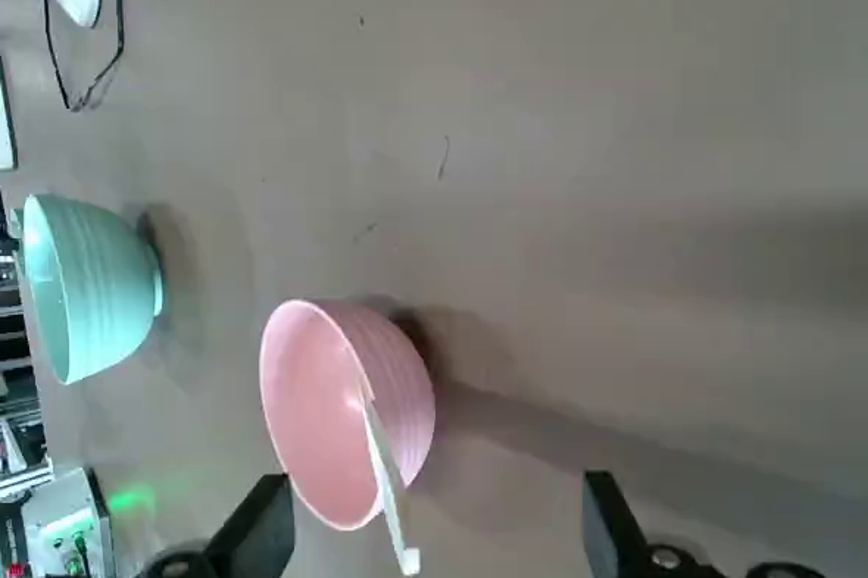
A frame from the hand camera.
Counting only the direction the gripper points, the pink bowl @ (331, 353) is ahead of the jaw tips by 0.18 meters.
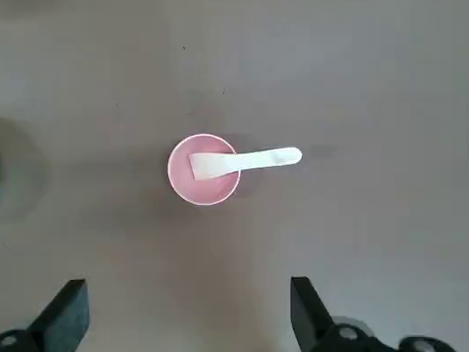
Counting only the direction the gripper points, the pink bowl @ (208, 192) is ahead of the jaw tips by 0.44 meters.
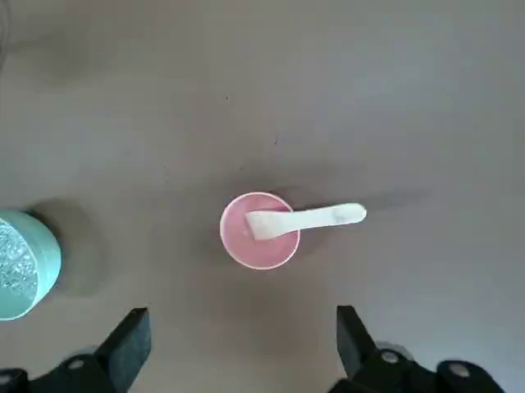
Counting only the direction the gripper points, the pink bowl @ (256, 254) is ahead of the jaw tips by 0.33 meters.
